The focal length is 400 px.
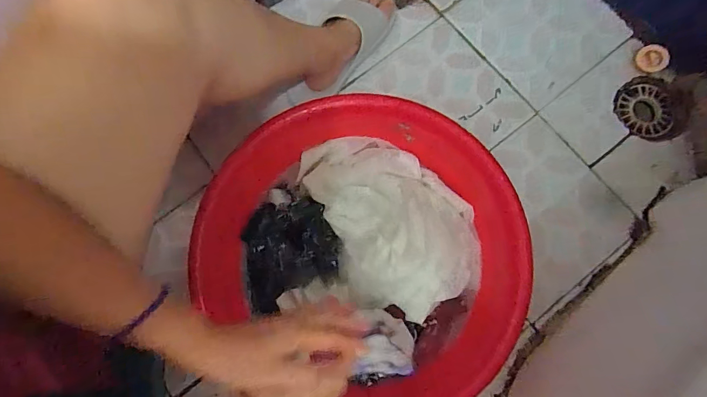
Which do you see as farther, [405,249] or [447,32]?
[447,32]

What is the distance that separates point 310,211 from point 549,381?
40.9cm

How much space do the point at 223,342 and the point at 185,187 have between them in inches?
15.46

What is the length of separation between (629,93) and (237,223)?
2.253ft

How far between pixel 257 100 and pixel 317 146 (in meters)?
0.162

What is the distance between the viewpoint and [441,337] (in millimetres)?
544

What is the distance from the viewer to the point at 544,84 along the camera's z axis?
2.305 feet

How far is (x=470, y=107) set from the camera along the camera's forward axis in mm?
696

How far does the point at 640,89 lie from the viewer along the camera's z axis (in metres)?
0.700

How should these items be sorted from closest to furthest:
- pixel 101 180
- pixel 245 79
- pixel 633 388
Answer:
pixel 101 180, pixel 245 79, pixel 633 388

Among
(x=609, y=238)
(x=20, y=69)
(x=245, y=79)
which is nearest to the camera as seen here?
(x=20, y=69)

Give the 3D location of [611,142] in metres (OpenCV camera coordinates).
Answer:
(0.432, -0.093, 0.677)

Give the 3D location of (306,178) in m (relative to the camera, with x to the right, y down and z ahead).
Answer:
(-0.068, -0.029, 0.587)

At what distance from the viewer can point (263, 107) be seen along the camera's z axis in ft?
2.256

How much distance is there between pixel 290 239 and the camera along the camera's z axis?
590 millimetres

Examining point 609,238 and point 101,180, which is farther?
point 609,238

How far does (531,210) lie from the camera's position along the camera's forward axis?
659 millimetres

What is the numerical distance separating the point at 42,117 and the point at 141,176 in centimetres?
8.6

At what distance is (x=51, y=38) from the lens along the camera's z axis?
280mm

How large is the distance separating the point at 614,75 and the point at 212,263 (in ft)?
2.394

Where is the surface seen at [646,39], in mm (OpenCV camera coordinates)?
(509, -277, 704)

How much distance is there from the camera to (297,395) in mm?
337

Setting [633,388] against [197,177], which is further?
[197,177]
